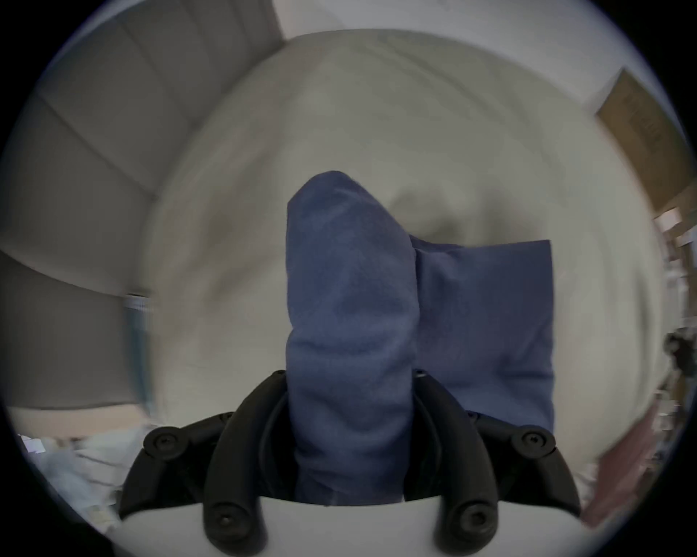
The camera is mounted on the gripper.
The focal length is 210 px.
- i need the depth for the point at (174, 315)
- 6.9 in
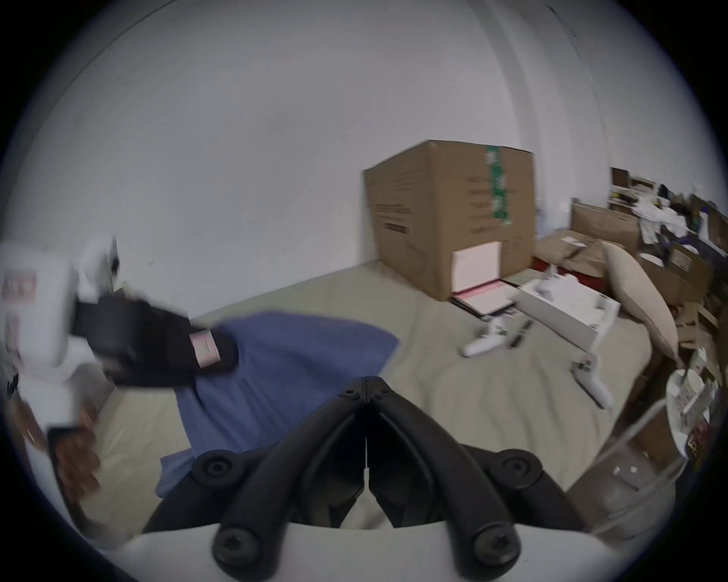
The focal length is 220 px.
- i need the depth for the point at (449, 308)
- 24.6 in
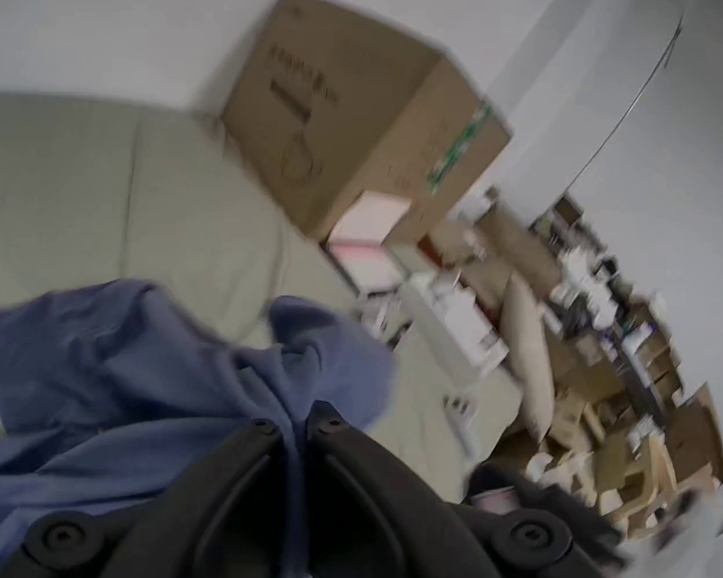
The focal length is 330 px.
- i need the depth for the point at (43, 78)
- 16.5 in
